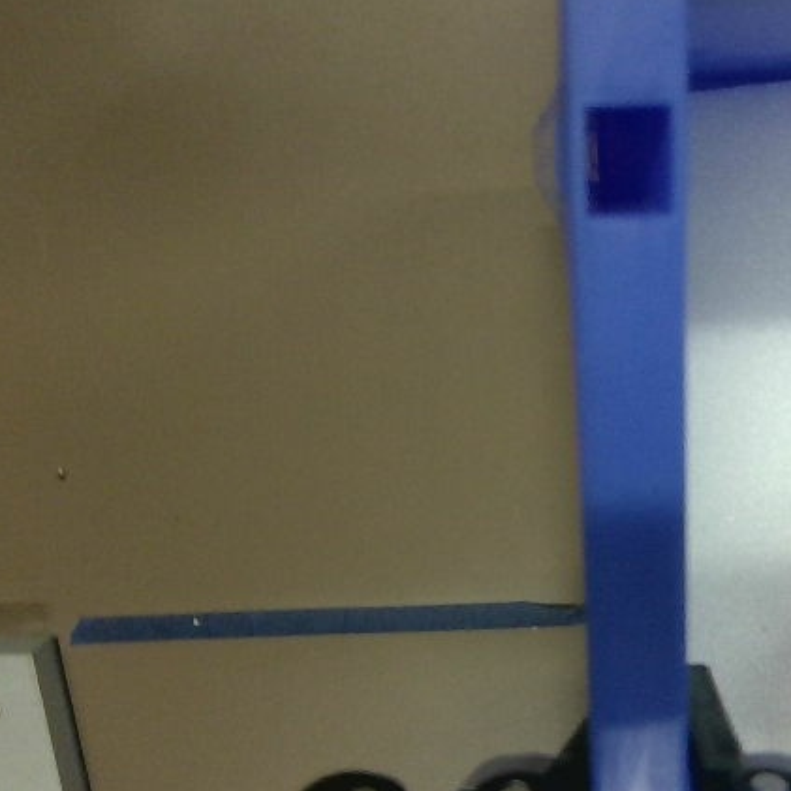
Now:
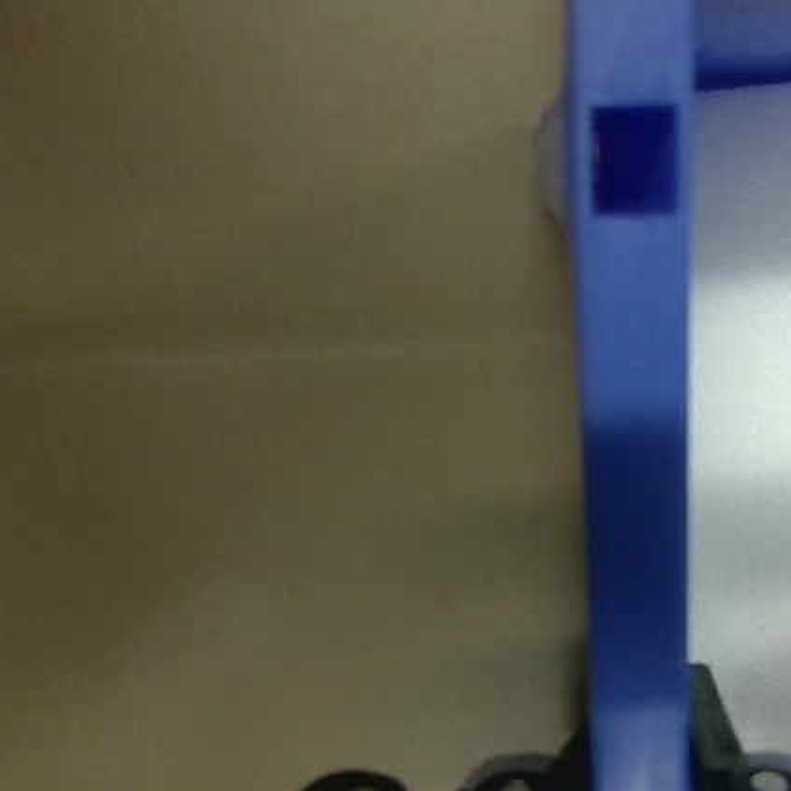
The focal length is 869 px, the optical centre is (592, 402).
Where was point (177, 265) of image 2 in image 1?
out of view
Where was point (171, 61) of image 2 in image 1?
out of view
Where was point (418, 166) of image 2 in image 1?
out of view
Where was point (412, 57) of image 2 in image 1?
out of view
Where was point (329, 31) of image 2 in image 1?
out of view
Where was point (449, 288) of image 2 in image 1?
out of view
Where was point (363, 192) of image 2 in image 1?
out of view
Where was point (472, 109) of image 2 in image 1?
out of view
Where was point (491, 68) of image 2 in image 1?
out of view
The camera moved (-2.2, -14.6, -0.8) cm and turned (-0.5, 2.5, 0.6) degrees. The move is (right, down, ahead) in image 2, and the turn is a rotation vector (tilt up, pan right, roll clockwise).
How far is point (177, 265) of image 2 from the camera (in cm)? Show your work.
Same point in image 1: out of view, so can't triangulate
Depth by eye ≈ 21.5 cm
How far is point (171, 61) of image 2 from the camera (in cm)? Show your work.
Same point in image 1: out of view, so can't triangulate
Depth by eye ≈ 20.4 cm
